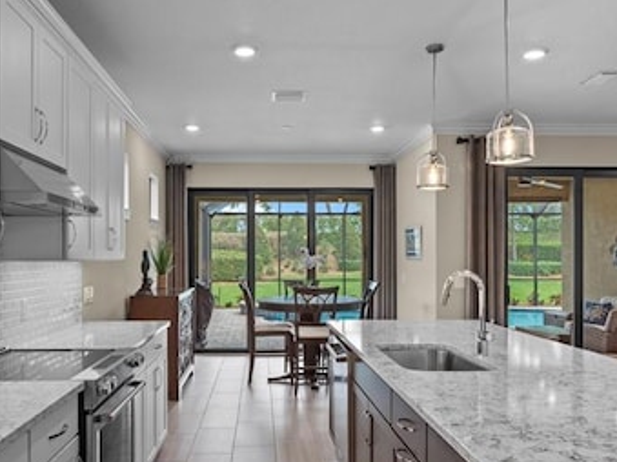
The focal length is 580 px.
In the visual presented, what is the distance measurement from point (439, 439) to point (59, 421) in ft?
4.04

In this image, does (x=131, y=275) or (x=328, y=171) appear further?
(x=328, y=171)

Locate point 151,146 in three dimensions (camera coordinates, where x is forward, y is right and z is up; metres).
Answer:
(6.77, -1.85, 0.98)

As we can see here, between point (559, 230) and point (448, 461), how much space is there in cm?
560

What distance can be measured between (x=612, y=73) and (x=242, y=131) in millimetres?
3581

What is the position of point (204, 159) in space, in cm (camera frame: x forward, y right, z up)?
(781, -141, 96)

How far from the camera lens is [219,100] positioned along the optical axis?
516cm

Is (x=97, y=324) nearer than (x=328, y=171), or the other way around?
(x=97, y=324)

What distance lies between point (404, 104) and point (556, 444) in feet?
14.4

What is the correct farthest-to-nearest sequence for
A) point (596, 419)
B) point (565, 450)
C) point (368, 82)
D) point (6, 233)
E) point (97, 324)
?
point (368, 82) > point (97, 324) > point (6, 233) > point (596, 419) > point (565, 450)

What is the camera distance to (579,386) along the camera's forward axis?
201cm

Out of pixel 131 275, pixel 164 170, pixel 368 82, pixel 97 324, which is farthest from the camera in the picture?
pixel 164 170

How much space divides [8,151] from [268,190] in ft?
19.2

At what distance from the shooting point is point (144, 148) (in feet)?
20.9

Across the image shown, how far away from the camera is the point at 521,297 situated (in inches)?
253

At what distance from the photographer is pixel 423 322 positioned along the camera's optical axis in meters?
4.09

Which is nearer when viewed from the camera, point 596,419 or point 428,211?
point 596,419

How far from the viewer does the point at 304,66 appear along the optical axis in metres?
4.31

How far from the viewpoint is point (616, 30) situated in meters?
3.74

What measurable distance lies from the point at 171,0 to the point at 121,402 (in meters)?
2.11

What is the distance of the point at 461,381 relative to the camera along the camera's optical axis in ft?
6.75

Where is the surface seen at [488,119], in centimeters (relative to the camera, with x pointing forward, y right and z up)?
(606, 183, 113)

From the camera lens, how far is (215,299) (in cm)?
795
